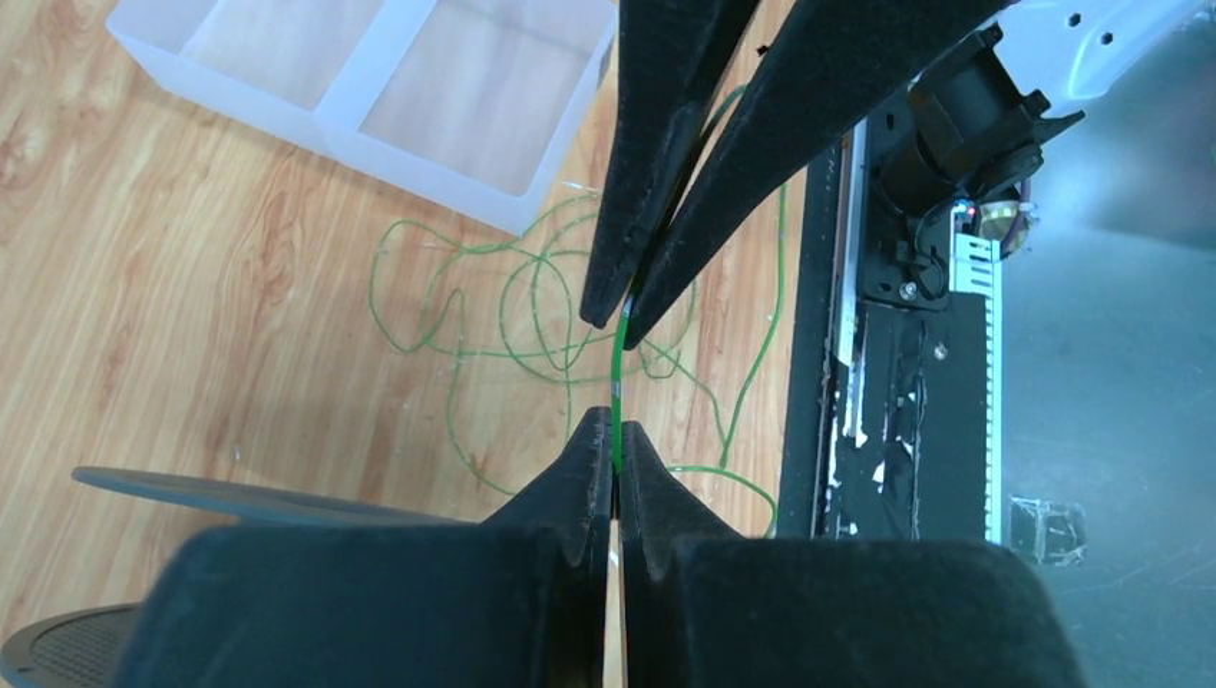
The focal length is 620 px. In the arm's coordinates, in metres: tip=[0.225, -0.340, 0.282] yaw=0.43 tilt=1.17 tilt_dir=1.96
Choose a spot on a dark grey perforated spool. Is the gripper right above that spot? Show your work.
Dark grey perforated spool: at (60, 652)
Going straight down, the gripper lands at: (582, 495)
Offset right in the image: about -0.187 m
Offset up in the image: about -0.068 m
Image right, in the arm's axes = (cos(yaw), sin(yaw)) = (cos(0.43), sin(0.43)) = (0.909, 0.417)
Image up, in the arm's axes = (-sin(yaw), cos(yaw)) = (-0.417, 0.909)
Move = offset right * image right + offset up * image up = -0.187 * (0.909, 0.417) + (-0.068) * (-0.417, 0.909) = (-0.142, -0.140) m
Target = tip + move = (0.225, -0.340) + (-0.142, -0.140) = (0.083, -0.480) m
Length of the move = sqrt((-0.142)^2 + (-0.140)^2) = 0.199 m
Lined up (within 0.02 m)? 0.199 >= 0.02, so no
